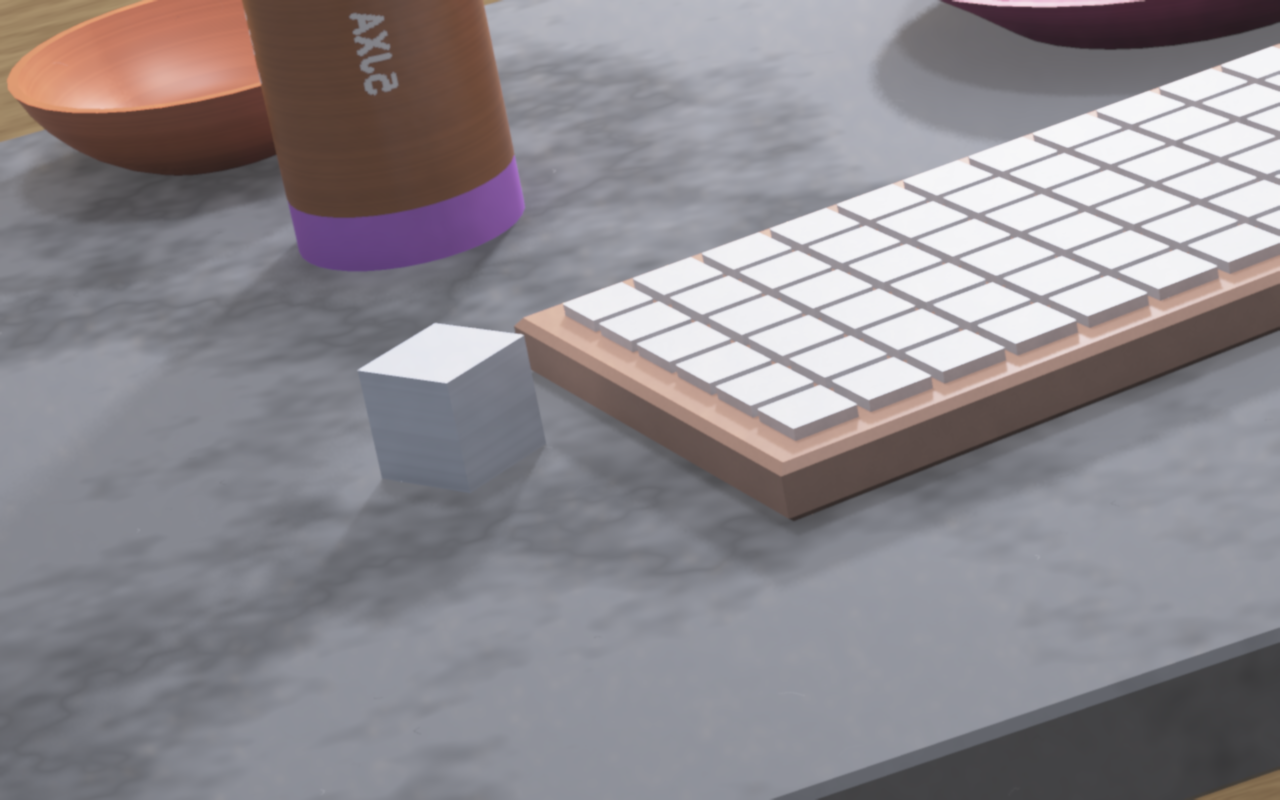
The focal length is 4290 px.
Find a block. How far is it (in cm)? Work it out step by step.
Position in the image: (452, 407)
Opposite edges: (370, 426), (534, 389)
Size in the image = sqrt((534 - 370)^2 + (426 - 389)^2) = 168 px
True size: about 3.8 cm
Distance from the camera = focal length * true size / size in the image = 4290 * 3.8 / 168 = 97.0 cm
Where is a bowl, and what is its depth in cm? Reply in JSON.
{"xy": [152, 72], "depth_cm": 126.0}
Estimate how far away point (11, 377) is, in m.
1.08
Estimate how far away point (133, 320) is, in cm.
110.7
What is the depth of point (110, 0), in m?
1.60
